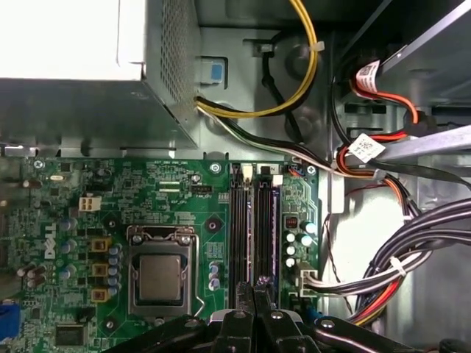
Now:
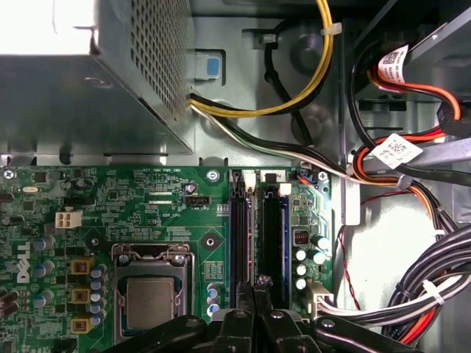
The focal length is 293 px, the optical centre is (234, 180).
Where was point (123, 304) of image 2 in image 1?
[136, 277]
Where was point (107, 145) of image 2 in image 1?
[122, 140]
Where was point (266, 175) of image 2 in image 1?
[262, 168]
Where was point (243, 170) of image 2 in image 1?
[242, 164]
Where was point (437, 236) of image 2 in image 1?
[405, 221]
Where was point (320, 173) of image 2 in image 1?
[309, 167]
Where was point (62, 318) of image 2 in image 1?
[83, 290]
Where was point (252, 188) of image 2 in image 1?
[249, 179]
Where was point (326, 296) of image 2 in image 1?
[311, 272]
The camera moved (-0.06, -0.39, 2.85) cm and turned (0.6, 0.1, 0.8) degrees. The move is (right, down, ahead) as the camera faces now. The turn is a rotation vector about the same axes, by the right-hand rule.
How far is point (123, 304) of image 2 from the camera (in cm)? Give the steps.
Same point in image 1: (136, 277)
Lens distortion: small
Without the rotation = (136, 277) rotated by (-0.6, -0.1, -0.8) degrees = (136, 282)
Parallax in y = 282 - 304 = -22 px
Pixels from centre = 282 - 180 = 102 px
Depth = (focal length × move down - pixels from centre × move ahead) / parallax = (293 × (-0.39) - 102 × 2.85) / (-22) = (-114.27 - 290.7) / (-22) = -404.97 / (-22) = 18.4 cm
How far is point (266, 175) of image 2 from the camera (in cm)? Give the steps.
Same point in image 1: (262, 168)
Lens distortion: small
Without the rotation = (262, 168) rotated by (-0.6, -0.1, -0.8) degrees = (261, 171)
Parallax in x = 261 - 266 = -5 px, too small to triangulate
Depth ≈ 18.1 cm
